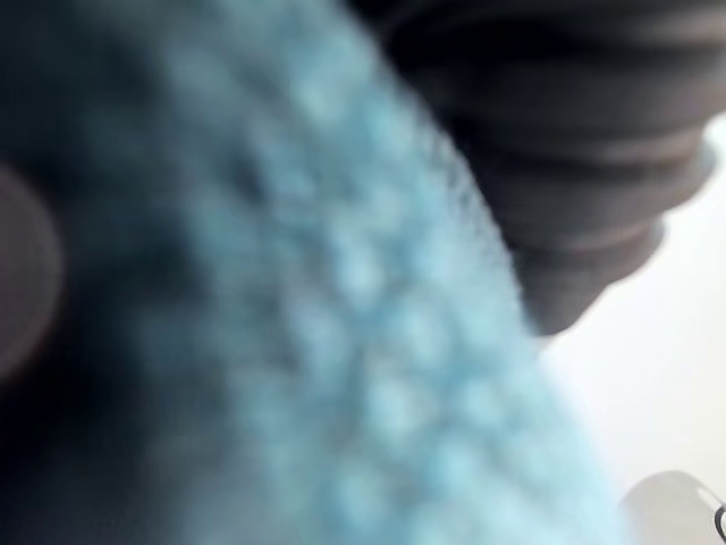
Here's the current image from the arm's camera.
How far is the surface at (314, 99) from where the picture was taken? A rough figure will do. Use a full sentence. Seen from the camera, the surface at (314, 99) lies at a depth of 10 centimetres.
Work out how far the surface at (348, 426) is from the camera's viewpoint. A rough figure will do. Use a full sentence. The estimated depth of the surface at (348, 426) from the camera is 6 centimetres.
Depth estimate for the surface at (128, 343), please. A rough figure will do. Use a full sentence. Seen from the camera, the surface at (128, 343) lies at a depth of 8 centimetres.
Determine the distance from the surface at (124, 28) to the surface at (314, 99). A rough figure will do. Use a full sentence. Measured in 3D, the distance from the surface at (124, 28) to the surface at (314, 99) is 4 centimetres.
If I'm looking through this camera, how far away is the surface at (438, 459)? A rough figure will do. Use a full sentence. From the viewpoint of this photo, the surface at (438, 459) is 7 centimetres away.
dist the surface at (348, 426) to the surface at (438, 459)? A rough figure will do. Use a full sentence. Taking depth into account, the surface at (348, 426) and the surface at (438, 459) are 2 centimetres apart.
